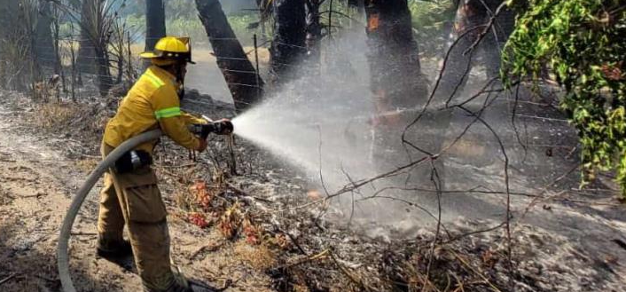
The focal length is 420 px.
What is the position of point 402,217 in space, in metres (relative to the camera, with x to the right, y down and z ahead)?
(1.05, 0.85, 4.99)

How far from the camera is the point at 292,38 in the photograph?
24.4ft

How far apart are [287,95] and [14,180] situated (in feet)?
13.2

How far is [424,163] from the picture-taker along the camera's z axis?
5.46 metres

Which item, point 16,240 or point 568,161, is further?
point 568,161

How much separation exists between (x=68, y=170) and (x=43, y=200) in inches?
44.7

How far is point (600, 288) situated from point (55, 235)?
481cm

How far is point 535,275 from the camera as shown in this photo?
3854 mm

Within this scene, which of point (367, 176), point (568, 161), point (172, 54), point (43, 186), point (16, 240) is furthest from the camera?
point (568, 161)

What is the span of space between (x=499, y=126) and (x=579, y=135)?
5.74m

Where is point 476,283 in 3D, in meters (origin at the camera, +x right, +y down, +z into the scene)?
(1.37, 1.15, 3.54)

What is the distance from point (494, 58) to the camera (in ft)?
21.3

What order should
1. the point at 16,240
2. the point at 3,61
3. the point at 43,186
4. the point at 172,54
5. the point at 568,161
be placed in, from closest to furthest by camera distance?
the point at 172,54, the point at 16,240, the point at 43,186, the point at 568,161, the point at 3,61

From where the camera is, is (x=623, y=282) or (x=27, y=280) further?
(x=623, y=282)

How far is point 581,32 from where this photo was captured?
1.79 metres

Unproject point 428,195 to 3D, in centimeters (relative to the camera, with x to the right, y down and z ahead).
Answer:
(149, 64, 542)

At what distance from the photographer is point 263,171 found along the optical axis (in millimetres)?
5971

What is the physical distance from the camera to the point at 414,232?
15.0 feet

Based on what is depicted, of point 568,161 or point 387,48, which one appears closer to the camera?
point 387,48

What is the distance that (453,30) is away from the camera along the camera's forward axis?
5.14m

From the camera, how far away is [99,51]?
30.9 feet

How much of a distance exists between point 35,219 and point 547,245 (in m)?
4.98

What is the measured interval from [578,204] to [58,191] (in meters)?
6.37
